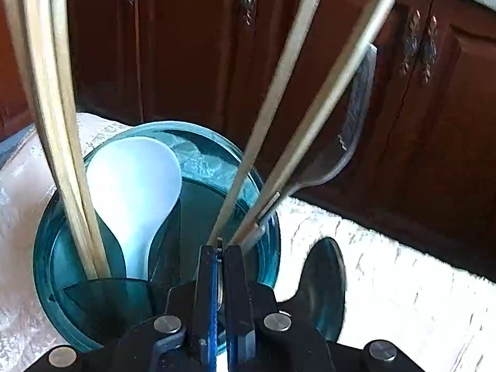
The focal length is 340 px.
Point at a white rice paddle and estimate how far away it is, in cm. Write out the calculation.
Location: (134, 177)
Edges: (102, 219), (180, 193)
Size in pixels = sqrt((180 - 102)^2 + (219 - 193)^2) = 82 px
Physical size: about 4.8 cm
Distance = focal length * physical size / size in pixels = 340 * 4.8 / 82 = 19.9 cm
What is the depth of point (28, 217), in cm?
28.0
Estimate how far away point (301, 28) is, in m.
0.136
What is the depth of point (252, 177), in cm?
17.2
